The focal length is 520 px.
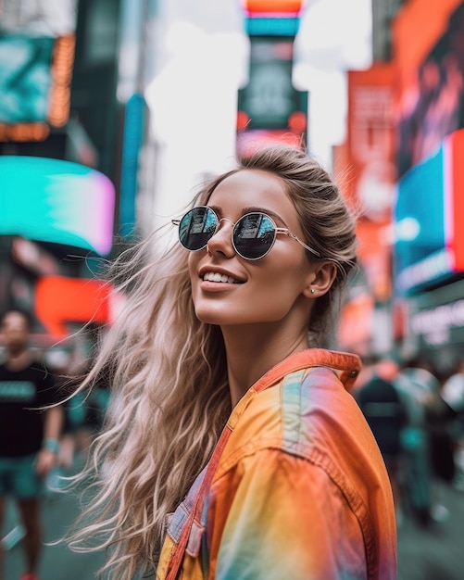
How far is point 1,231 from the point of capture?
12.0 metres

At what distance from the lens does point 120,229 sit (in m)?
3.13

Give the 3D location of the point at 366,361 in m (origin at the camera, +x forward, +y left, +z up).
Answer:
(5.92, -1.53, -0.82)

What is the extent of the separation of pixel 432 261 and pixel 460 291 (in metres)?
8.66

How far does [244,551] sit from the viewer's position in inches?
32.0

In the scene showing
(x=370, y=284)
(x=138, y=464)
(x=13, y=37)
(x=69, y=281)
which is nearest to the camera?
(x=138, y=464)

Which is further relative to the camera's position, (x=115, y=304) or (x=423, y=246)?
(x=423, y=246)

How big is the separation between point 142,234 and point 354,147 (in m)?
10.1

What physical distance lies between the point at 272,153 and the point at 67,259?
0.95 metres

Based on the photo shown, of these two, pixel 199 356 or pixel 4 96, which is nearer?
pixel 199 356

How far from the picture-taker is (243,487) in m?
0.87

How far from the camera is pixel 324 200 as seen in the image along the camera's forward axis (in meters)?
1.40

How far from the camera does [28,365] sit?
12.9ft

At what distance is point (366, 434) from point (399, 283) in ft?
38.3

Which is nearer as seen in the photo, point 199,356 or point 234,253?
point 234,253

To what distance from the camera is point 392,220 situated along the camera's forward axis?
469 inches

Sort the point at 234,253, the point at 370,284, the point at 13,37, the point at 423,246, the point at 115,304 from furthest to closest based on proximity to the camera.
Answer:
1. the point at 370,284
2. the point at 13,37
3. the point at 423,246
4. the point at 115,304
5. the point at 234,253

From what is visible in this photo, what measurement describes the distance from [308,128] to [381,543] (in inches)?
387

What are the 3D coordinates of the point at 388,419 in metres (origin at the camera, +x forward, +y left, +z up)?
(5.29, -1.59, -1.32)

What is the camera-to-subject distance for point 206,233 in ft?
4.38

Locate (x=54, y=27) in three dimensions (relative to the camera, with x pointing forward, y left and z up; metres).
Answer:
(15.30, 5.24, 7.74)

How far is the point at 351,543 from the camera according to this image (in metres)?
0.87

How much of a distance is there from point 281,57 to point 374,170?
3215 mm
